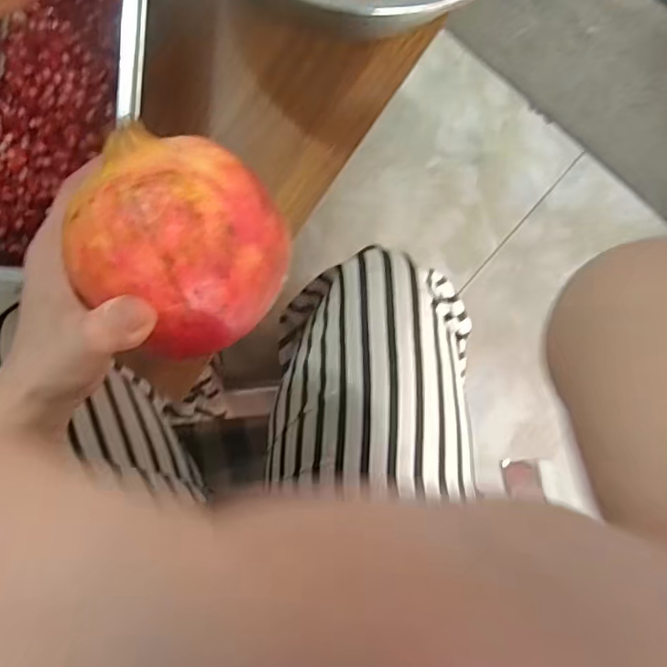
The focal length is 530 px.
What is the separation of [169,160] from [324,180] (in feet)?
0.78

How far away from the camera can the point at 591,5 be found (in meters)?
0.92

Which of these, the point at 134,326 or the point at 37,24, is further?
the point at 37,24

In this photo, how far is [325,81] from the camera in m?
0.43

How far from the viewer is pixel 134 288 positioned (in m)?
0.20

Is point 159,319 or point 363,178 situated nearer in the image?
point 159,319

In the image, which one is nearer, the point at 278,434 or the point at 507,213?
the point at 278,434

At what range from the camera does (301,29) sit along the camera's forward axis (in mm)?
420

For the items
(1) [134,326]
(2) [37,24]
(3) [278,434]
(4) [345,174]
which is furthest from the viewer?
(4) [345,174]

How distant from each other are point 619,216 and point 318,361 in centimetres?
70.2

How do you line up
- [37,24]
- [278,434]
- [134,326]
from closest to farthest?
1. [134,326]
2. [37,24]
3. [278,434]

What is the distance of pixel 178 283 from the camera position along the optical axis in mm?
200

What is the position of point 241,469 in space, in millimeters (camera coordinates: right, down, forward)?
(-106, 152, 605)

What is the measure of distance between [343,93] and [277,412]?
296mm

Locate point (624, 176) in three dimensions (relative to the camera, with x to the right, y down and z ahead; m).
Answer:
(0.494, -0.273, 0.946)

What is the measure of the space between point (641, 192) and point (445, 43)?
0.42 m

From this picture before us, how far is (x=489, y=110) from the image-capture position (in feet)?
2.98

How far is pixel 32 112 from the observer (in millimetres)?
386

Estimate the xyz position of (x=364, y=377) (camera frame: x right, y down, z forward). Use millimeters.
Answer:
(24, 36, 463)

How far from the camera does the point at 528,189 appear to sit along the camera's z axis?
3.028 ft

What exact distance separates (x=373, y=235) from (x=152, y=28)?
0.55 m

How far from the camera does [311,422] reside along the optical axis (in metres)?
0.49

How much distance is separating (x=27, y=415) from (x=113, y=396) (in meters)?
0.25
